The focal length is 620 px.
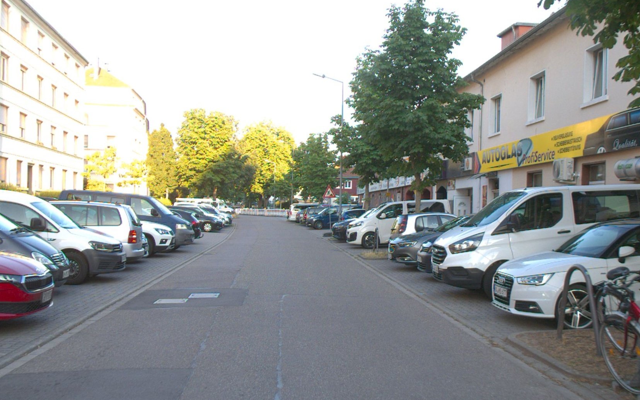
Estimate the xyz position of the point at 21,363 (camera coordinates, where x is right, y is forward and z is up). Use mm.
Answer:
(-3157, 6674, -1647)

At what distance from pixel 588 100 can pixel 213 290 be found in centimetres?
1374

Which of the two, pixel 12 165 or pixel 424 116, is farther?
pixel 12 165

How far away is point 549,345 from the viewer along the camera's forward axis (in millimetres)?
7372

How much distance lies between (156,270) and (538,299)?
11094mm

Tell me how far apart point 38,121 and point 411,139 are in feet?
112

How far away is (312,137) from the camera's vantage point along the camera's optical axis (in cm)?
7215

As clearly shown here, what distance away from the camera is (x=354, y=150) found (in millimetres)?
33312

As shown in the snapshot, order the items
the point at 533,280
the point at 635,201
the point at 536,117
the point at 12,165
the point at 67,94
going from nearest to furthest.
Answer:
the point at 533,280, the point at 635,201, the point at 536,117, the point at 12,165, the point at 67,94

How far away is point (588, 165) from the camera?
19.6 m

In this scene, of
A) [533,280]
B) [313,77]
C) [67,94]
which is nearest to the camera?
[533,280]

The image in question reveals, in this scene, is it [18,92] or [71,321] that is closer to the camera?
[71,321]

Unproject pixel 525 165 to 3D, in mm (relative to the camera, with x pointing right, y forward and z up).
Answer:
(7893, 23784, 1239)

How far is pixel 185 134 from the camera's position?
5235 cm

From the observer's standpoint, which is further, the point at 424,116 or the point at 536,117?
the point at 536,117

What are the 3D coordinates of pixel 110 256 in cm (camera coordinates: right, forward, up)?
(-436, 1306, -113)

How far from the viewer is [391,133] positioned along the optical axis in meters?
22.3

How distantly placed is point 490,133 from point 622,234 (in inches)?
806

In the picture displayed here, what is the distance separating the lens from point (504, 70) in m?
27.0

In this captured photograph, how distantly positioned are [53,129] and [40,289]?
44.6 m

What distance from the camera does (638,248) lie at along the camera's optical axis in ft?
32.0

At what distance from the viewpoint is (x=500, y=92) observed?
2741 cm

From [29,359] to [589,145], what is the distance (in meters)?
16.9
